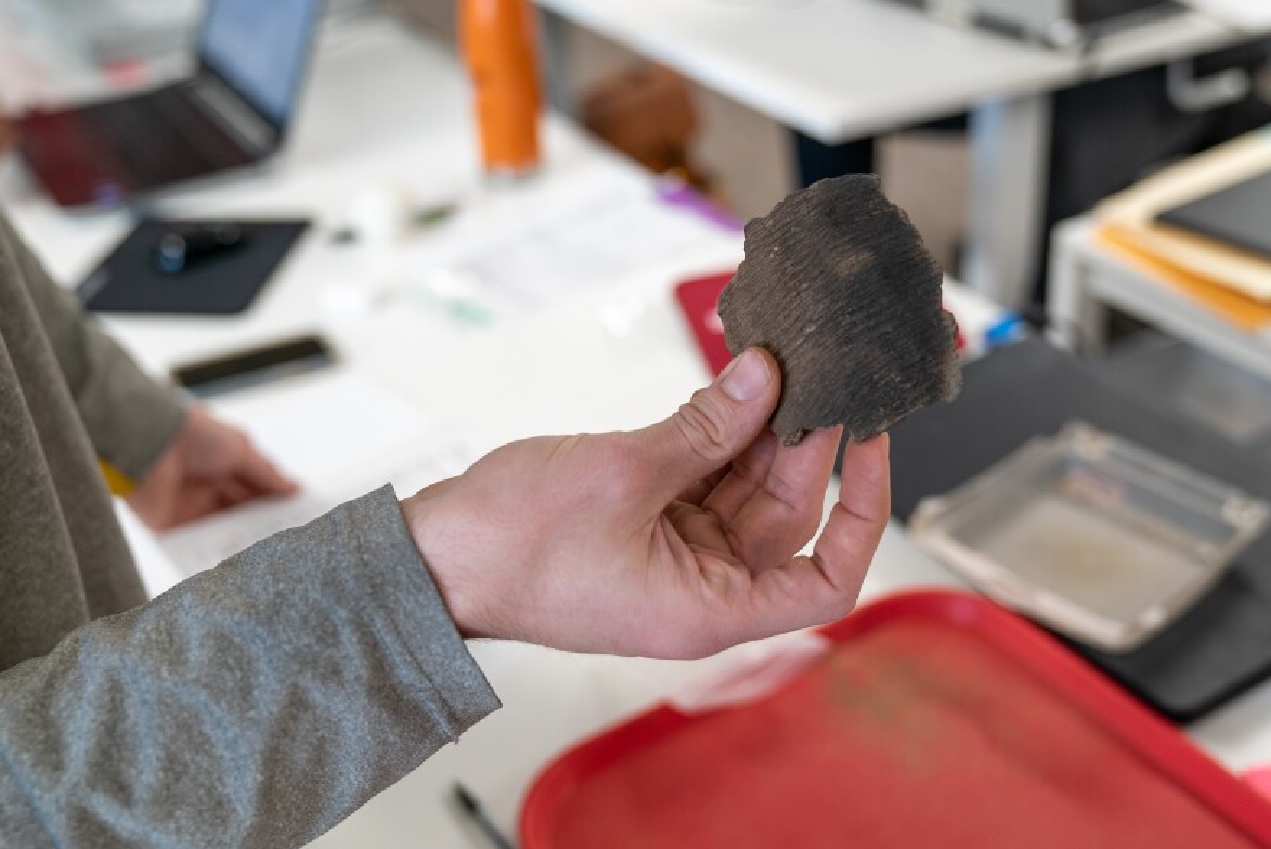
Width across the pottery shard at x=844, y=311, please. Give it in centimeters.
8.9
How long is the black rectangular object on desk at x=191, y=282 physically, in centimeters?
18.6
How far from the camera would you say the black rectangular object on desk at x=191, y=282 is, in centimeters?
145.0
